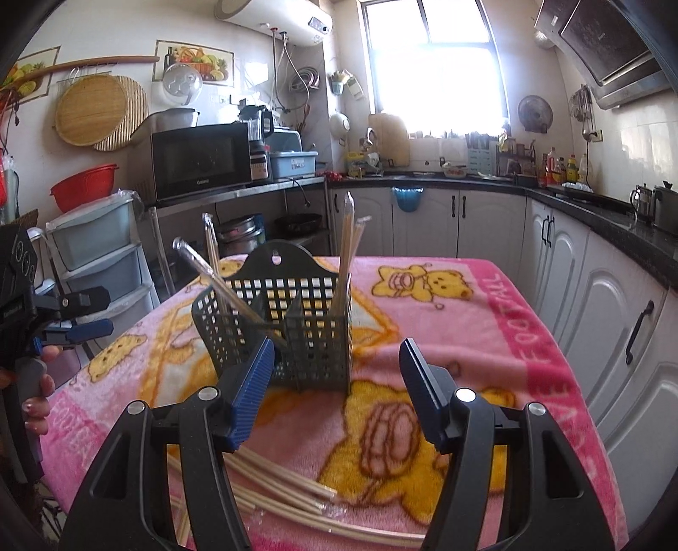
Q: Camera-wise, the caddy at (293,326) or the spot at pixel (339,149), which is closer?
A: The caddy at (293,326).
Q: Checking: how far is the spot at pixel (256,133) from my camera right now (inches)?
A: 44 in.
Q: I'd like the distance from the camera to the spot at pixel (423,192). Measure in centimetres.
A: 139 cm.
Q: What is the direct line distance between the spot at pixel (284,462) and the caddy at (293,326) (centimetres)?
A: 14 cm.
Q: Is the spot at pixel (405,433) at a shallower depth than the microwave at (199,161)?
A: Yes.
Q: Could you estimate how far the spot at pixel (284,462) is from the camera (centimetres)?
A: 20 cm.
